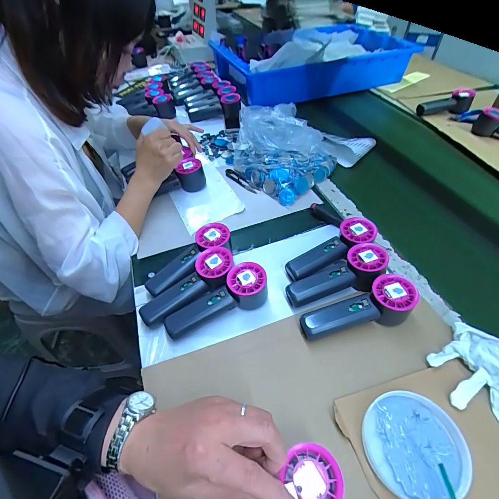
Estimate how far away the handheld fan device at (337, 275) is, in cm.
44.2
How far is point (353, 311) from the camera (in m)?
0.373
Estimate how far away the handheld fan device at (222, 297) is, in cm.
41.9
